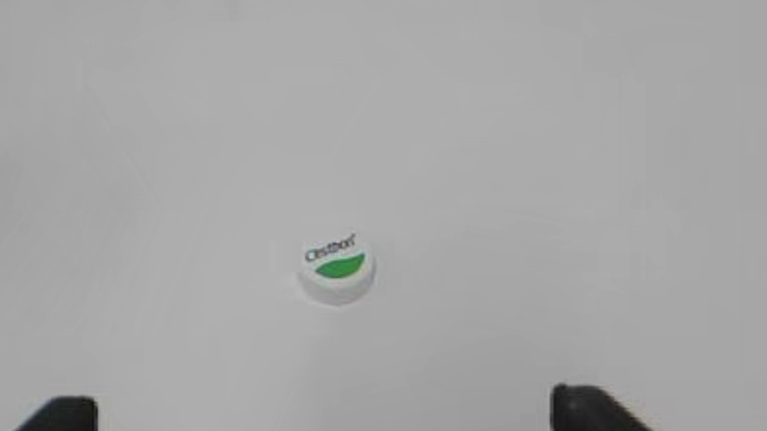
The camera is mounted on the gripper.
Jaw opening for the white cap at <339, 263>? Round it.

3cm

